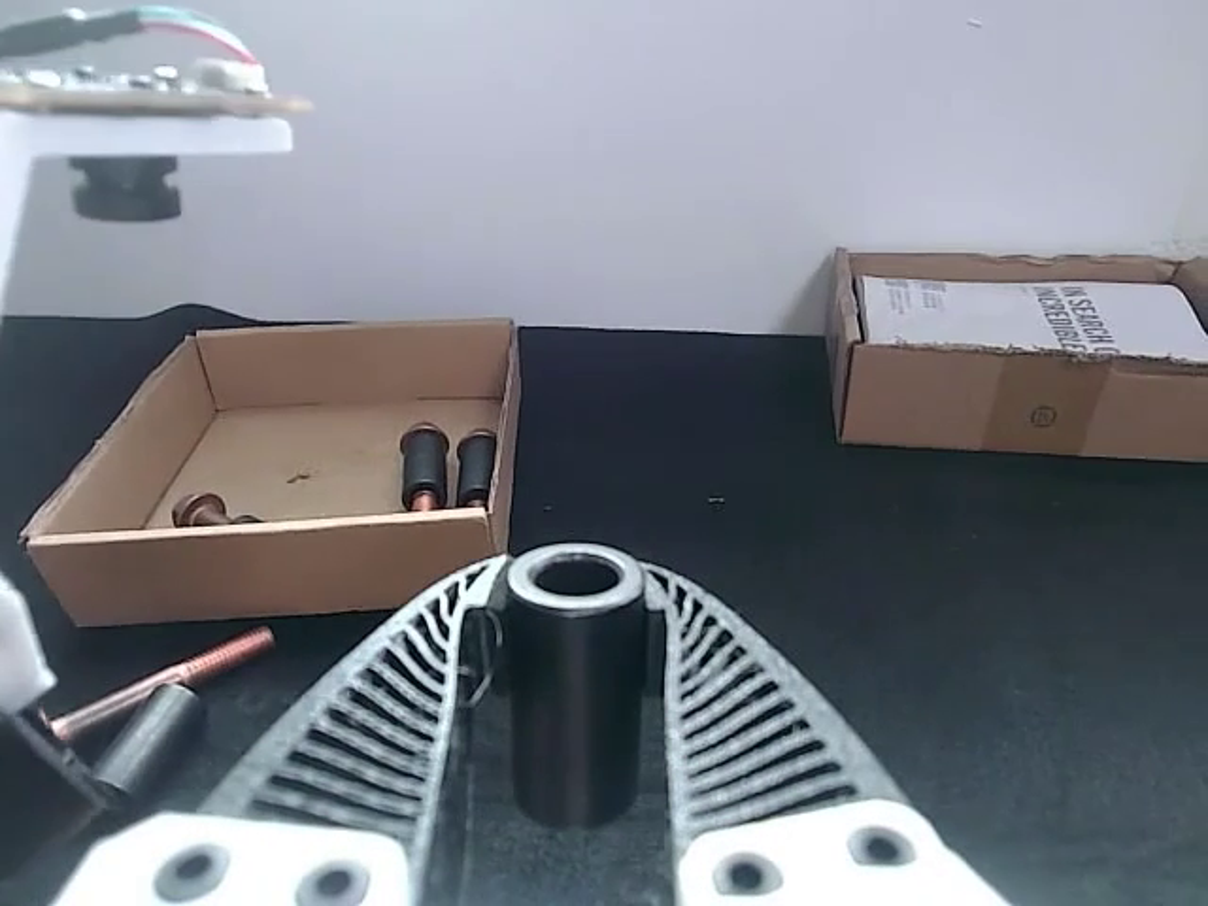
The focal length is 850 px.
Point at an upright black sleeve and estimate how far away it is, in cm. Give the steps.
Pixel: (576, 708)
Edge pixels: (574, 544), (574, 827)
Size in pixels = 827 − 544 = 283 px
Physical size ≈ 4.2 cm
Depth = focal length × physical size / size in pixels = 850 × 4.2 / 283 = 12.6 cm
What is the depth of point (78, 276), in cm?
52.6
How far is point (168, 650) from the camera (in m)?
0.31
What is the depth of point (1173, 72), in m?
0.39
